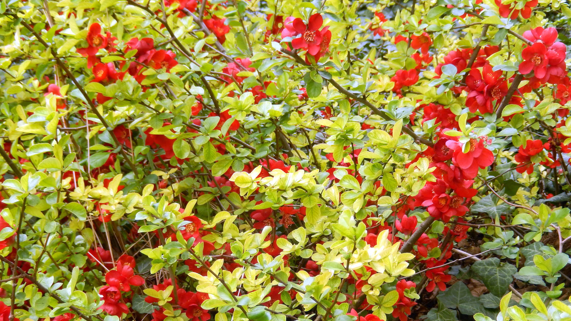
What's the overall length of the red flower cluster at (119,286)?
6.8 cm
